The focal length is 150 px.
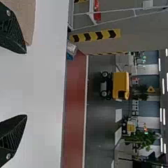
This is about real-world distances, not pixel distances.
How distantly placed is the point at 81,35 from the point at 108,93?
2.181 m

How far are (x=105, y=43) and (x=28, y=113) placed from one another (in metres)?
2.284

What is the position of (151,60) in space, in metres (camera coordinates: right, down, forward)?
(5.097, -1.775, 11.456)

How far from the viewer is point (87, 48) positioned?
273.7 centimetres

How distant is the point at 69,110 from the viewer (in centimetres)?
240.6

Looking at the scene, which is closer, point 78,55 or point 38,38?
point 38,38

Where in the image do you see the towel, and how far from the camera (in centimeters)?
(24, 17), 33.4 centimeters

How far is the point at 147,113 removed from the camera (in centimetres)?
1176.0

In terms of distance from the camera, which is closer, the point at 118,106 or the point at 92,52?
the point at 92,52

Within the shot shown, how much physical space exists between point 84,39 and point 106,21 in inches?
16.45

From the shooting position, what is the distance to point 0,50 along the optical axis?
0.321 m

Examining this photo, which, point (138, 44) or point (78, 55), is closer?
point (138, 44)

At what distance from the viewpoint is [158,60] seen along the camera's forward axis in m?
11.278

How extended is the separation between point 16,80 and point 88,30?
213.1 cm

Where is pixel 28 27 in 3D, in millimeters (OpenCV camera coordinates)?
(-125, -129, 341)

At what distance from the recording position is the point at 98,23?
227.0 centimetres

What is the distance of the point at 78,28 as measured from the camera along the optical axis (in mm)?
2346

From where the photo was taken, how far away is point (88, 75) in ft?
10.891
